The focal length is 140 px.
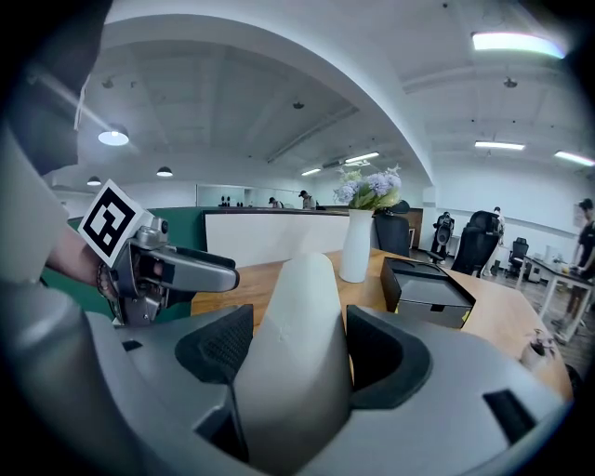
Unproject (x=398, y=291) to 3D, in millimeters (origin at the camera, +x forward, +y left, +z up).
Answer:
(254, -215, -116)

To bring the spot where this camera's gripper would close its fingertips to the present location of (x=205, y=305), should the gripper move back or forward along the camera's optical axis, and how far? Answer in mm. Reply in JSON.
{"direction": "forward", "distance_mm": 173}

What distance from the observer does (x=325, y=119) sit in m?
2.894

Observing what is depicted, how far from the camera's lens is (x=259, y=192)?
5.762 m

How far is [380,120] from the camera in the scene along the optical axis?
2536 mm

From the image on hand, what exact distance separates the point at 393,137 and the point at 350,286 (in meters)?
4.728

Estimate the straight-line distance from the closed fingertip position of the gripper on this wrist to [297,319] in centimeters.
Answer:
2.7

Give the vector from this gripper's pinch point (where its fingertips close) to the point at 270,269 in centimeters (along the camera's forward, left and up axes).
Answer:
(40.9, 9.8, -6.6)

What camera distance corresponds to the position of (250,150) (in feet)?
15.866

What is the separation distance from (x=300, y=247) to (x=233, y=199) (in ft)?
18.776

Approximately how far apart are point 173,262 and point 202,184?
5978mm

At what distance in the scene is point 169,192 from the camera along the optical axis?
12.920 ft

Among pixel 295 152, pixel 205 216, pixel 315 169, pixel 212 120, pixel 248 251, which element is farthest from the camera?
pixel 315 169

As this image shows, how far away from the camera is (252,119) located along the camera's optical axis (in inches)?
119.44

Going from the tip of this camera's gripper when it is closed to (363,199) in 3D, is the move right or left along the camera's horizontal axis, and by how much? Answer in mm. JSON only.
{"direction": "right", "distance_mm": 182}

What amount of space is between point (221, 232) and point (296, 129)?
4431 millimetres

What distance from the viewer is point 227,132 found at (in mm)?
3524

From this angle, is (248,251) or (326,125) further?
(326,125)

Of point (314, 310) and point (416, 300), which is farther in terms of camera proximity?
point (416, 300)

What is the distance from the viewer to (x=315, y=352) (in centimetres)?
6.2

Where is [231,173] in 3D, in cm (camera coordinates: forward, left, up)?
(501.7, 262.1, 254.2)

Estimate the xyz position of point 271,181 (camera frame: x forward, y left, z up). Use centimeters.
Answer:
(592.1, 119.4, 245.7)

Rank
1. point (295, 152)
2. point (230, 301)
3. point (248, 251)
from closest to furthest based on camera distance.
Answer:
1. point (230, 301)
2. point (248, 251)
3. point (295, 152)

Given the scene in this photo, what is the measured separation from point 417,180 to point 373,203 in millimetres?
5080

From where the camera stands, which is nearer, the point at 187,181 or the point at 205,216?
the point at 205,216

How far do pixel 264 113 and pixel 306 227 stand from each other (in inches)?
152.52

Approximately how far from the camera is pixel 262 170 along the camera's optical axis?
5.649 meters
